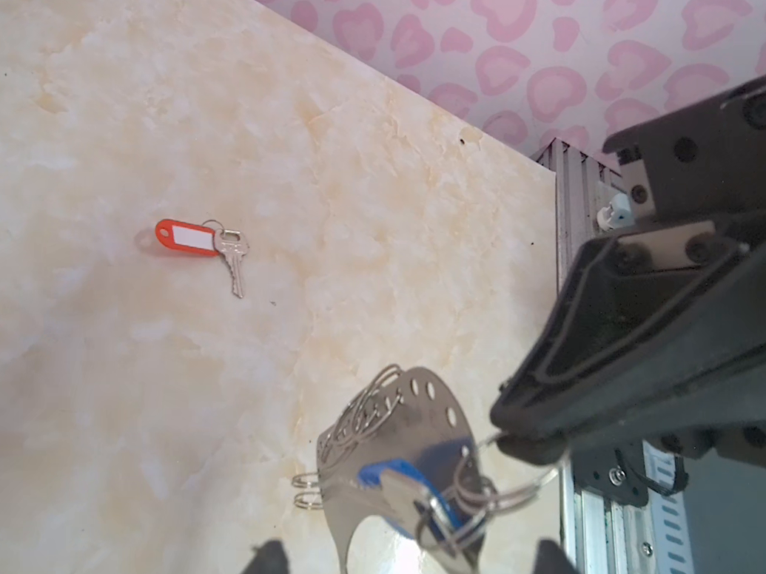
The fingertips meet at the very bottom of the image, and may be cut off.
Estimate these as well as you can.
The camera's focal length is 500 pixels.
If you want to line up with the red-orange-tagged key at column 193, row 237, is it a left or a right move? To center on the red-orange-tagged key at column 193, row 237, the arm must translate left.
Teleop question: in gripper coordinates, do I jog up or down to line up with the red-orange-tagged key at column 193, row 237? To aim directly at the red-orange-tagged key at column 193, row 237, the end effector must shift, in its own frame, down.
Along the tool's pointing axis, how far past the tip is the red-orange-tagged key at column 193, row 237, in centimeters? The approach depth from the fingertips to the red-orange-tagged key at column 193, row 237 is about 27.3 cm.
